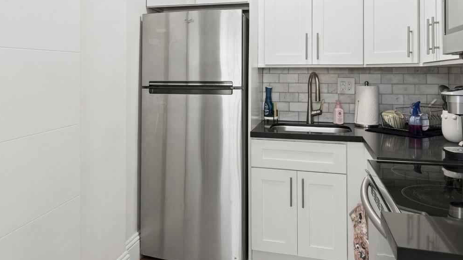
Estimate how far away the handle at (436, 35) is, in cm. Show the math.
Opposite edges: (436, 20), (436, 50)
True span ≈ 15.1 cm
Span in pixels = 50 - 20 = 30 px
Focal length ≈ 390 px
Distance = focal length * true span / span in pixels = 390 * 15.1 / 30 = 196.3 cm
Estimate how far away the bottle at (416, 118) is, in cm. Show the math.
Opposite edges: (414, 102), (416, 136)
True span ≈ 20.8 cm
Span in pixels = sqrt((416 - 414)^2 + (136 - 102)^2) = 34 px
Distance = focal length * true span / span in pixels = 390 * 20.8 / 34 = 238.6 cm
